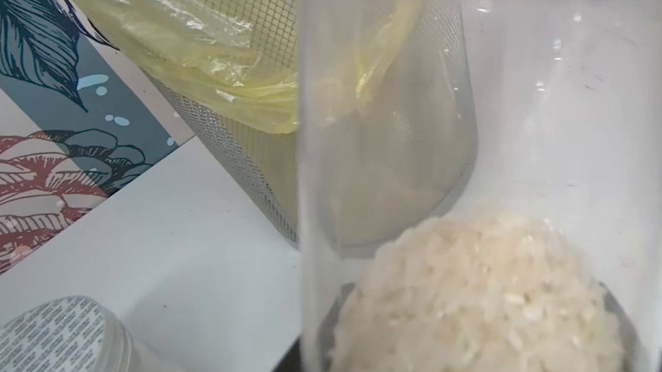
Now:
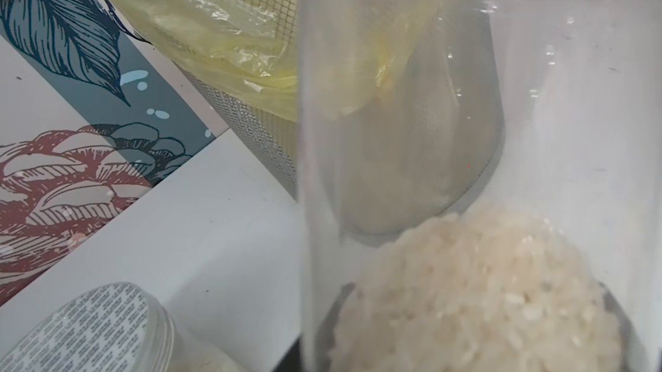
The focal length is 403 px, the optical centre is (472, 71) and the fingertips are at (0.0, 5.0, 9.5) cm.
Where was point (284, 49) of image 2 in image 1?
[258, 59]
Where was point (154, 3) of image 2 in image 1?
[127, 10]
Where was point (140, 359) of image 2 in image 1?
out of view
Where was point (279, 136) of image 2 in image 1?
[249, 146]
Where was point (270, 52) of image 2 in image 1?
[244, 62]
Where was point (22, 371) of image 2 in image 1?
out of view
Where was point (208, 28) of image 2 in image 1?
[182, 36]
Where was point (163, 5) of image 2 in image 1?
[136, 12]
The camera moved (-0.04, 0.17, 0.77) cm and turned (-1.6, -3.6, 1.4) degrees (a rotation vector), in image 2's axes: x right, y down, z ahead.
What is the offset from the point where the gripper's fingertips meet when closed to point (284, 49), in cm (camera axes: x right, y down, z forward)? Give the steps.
Match in image 1: (258, 59)
Lens distortion: small
Corrected for the turn = (258, 59) rotated by (1.6, 3.6, -1.4) degrees = (289, 53)
Disparity in x = 289 - 284 = 5 px, too small to triangulate
Depth ≈ 21.2 cm
Right of the camera = (x - centre x) · depth / focal length = (284 - 472) · 21.2 / 403 = -9.9 cm
Down from the camera = (y - centre y) · depth / focal length = (49 - 71) · 21.2 / 403 = -1.2 cm
Offset = (right, down, depth) - fingertips = (-9.9, -1.2, 21.2) - (0.0, 5.0, 9.5) = (-9.9, -6.2, 11.7) cm
Between the fingers? no
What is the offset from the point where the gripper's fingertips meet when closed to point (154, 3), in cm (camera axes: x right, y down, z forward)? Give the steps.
Match in image 1: (127, 10)
Lens distortion: small
Corrected for the turn = (127, 10) rotated by (1.6, 3.6, -1.4) degrees = (166, 10)
Disparity in x = 166 - 154 = 12 px
Pixels from centre = 166 - 472 = -306 px
Depth = (focal length · move right - pixels from centre · move ahead) / disparity = (403 · (-0.04) - (-306) · 0.77) / 12 = (-16.12 - (-235.62)) / 12 = 219.5 / 12 = 18.3 cm
Right of the camera ≈ -14.5 cm
Down from the camera ≈ -2.9 cm
Offset = (right, down, depth) - fingertips = (-14.5, -2.9, 18.3) - (0.0, 5.0, 9.5) = (-14.5, -7.9, 8.8) cm
Between the fingers? no
